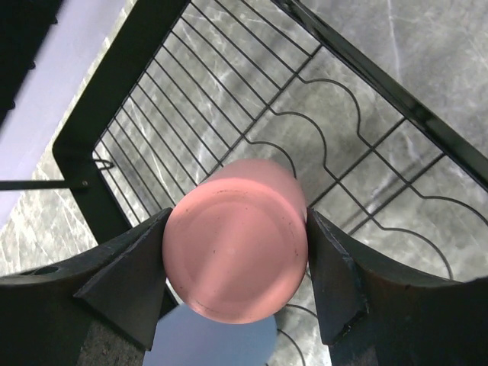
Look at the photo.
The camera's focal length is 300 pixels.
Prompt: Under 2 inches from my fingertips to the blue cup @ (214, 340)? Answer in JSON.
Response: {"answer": false}

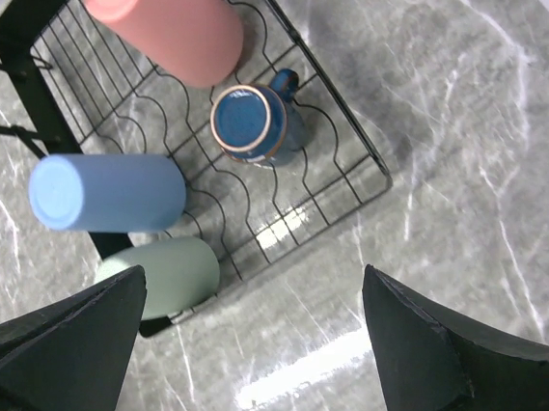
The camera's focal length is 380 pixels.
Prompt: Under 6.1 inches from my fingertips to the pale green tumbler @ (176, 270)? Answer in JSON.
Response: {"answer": false}

